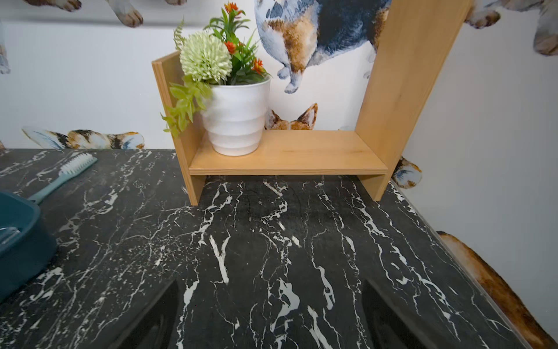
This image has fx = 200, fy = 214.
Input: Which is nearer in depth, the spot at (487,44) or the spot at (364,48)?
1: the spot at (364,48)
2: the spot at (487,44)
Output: 2: the spot at (487,44)
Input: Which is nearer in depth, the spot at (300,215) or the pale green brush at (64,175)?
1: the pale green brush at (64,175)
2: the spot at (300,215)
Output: 2: the spot at (300,215)
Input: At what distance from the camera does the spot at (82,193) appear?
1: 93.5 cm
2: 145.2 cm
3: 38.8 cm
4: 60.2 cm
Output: 3: 38.8 cm
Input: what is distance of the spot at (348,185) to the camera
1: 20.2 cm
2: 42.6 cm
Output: 2: 42.6 cm
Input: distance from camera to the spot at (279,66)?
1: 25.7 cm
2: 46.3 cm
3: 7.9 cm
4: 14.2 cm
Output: 2: 46.3 cm
